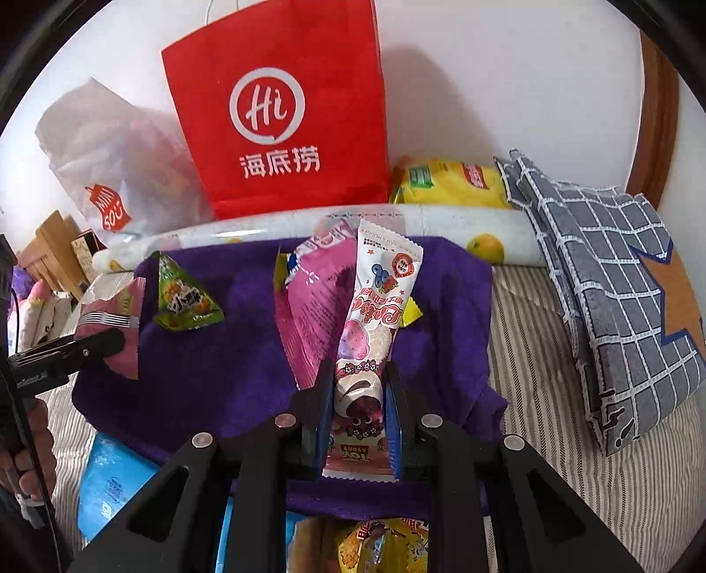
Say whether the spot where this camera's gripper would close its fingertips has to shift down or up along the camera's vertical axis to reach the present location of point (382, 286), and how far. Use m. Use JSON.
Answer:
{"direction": "up", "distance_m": 0.042}

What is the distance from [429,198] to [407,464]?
25.8 centimetres

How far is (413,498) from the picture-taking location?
105mm

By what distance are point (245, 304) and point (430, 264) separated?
16.5 centimetres

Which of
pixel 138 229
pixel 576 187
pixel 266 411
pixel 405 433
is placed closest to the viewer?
pixel 405 433

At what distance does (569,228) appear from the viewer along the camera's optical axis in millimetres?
169

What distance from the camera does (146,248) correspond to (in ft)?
0.883

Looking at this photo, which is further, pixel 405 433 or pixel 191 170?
pixel 191 170

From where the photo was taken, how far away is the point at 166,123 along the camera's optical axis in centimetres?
29.9

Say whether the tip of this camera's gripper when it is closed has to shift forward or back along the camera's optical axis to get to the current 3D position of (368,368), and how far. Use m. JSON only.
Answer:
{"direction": "back", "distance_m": 0.025}

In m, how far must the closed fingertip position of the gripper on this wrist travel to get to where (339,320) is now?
0.041

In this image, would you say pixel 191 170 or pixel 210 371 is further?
pixel 191 170

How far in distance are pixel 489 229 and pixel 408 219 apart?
0.077 metres

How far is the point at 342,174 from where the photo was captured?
0.250m

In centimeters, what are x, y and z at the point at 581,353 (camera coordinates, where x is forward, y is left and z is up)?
(14.9, -16.6, -4.0)

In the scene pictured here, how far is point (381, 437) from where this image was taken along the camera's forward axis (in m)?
0.099

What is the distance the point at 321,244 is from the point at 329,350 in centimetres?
6.9

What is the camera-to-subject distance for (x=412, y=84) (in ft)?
0.868

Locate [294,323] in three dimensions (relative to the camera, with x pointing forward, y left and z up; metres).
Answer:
(0.171, 0.041, -0.015)

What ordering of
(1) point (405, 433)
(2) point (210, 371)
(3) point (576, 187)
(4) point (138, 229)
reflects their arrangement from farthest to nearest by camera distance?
(4) point (138, 229) → (3) point (576, 187) → (2) point (210, 371) → (1) point (405, 433)

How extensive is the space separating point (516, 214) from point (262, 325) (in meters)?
0.262

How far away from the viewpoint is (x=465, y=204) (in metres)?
0.259

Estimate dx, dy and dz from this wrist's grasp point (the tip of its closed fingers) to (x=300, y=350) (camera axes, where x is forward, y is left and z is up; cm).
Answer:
(3.7, 3.7, 0.5)

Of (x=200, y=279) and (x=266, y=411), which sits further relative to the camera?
(x=200, y=279)

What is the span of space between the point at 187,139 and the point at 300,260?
0.763ft

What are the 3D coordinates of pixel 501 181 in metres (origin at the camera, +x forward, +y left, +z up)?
(0.284, -0.181, 0.149)

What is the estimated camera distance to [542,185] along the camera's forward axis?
0.193 metres
